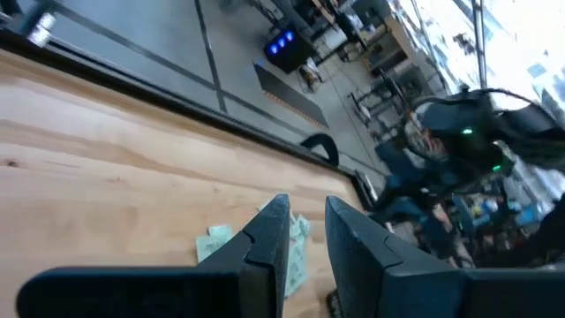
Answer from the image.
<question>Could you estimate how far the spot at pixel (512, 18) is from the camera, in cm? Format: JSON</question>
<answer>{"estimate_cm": 337.1}</answer>
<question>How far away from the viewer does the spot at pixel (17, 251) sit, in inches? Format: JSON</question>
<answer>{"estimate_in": 7.5}</answer>
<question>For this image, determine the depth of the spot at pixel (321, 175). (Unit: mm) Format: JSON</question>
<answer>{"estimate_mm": 679}</answer>
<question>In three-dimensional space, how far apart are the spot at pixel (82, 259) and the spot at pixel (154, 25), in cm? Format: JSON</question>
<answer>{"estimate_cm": 225.6}</answer>
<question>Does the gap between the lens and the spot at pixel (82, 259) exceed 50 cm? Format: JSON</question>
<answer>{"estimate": false}</answer>
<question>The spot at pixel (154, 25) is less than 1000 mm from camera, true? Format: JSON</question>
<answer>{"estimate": false}</answer>
